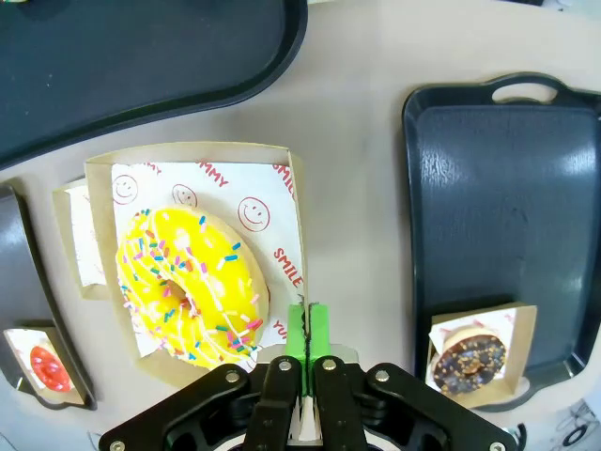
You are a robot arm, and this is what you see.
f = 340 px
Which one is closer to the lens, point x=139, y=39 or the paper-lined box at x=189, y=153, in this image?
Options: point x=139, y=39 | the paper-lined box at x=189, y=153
the paper-lined box at x=189, y=153
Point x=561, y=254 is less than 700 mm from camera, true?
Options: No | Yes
Yes
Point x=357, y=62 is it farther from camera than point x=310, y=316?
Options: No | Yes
Yes
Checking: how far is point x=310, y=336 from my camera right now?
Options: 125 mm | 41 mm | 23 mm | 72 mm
125 mm
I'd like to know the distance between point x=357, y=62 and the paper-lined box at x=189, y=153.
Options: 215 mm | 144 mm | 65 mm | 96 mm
215 mm
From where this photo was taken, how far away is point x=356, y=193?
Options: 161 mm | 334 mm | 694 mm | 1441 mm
334 mm
